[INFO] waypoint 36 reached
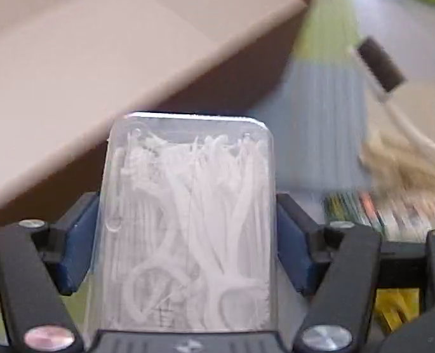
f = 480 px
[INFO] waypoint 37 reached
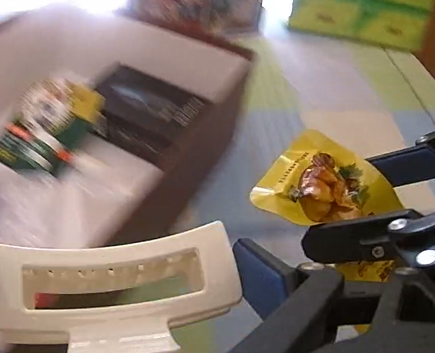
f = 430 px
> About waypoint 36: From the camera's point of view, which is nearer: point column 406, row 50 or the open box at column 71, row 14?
The open box at column 71, row 14
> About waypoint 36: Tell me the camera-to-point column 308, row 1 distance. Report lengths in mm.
Approx. 370 mm
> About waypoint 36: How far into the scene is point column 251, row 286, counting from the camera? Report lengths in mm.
Approx. 121 mm
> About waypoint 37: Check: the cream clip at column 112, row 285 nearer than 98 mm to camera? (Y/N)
N
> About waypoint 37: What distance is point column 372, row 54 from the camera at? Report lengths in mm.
Approx. 675 mm
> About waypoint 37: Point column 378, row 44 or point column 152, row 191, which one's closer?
Point column 152, row 191
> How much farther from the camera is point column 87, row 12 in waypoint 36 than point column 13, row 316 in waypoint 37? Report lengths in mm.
362 mm
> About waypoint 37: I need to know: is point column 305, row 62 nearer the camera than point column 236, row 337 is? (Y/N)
N
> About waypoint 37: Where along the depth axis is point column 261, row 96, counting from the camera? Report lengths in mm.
Approx. 547 mm
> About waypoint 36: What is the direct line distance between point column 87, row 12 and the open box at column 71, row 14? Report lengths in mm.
Approx. 17 mm
